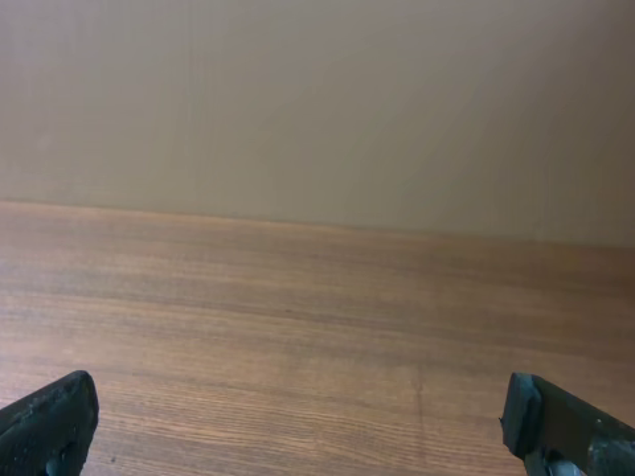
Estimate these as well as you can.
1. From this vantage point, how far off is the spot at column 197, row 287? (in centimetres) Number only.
47.0
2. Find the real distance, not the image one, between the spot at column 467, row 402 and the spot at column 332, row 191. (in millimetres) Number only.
351
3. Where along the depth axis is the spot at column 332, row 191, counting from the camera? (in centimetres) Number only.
61.4
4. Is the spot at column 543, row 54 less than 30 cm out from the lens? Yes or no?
no
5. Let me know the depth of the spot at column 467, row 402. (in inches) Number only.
13.4
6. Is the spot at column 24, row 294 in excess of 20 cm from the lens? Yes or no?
yes
